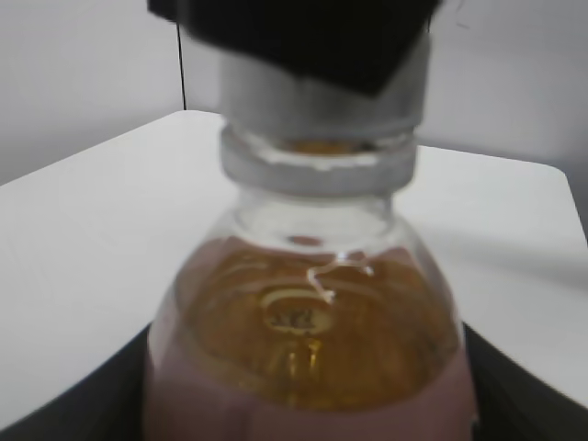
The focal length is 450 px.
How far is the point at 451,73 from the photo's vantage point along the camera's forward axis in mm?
600

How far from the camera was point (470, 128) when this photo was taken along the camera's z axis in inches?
24.41

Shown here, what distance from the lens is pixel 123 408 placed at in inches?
3.00

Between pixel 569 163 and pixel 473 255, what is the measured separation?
299 mm

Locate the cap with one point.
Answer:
[312,102]

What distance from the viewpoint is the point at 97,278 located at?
1.072ft

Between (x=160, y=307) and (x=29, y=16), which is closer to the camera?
(x=160, y=307)

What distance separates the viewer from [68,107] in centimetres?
60.3

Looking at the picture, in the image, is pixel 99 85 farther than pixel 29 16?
Yes

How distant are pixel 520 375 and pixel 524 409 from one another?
0.01m

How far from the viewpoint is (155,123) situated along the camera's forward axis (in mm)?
673

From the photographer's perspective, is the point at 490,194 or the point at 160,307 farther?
the point at 490,194

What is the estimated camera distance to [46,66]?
563mm

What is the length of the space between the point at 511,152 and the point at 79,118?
1.926 feet

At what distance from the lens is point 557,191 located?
515mm

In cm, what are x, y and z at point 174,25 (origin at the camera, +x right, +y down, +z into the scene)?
(-19.4, -29.2, 73.7)

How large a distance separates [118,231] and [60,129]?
0.29m

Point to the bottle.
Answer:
(307, 340)

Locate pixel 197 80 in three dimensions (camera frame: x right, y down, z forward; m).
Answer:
(-0.165, -0.212, 0.770)
